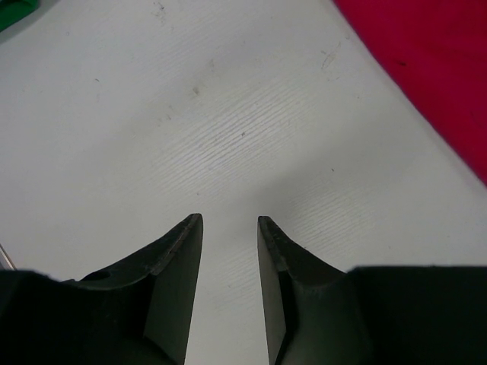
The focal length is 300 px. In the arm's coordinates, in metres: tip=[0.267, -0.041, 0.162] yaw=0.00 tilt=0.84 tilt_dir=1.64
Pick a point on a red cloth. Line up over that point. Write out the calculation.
Red cloth: at (428, 42)
Where the gripper would land: (246, 197)
Offset right in the image ≈ 0.161 m
Offset up in the image ≈ 0.140 m
Image right, in the arm's axes = (cos(yaw), sin(yaw)) = (cos(0.00), sin(0.00)) = (1.000, 0.000)
Image up, in the arm's axes = (-sin(yaw), cos(yaw)) = (0.000, 1.000)
Move = offset right · image right + offset up · image up = 0.161 · (1.000, 0.000) + 0.140 · (0.000, 1.000) = (0.161, 0.140) m
Target = tip + move = (0.267, -0.041) + (0.161, 0.140) = (0.428, 0.099) m
Length of the move = √(0.161² + 0.140²) = 0.213 m
Lined up already (within 0.02 m)? 0.213 ≥ 0.02, so no
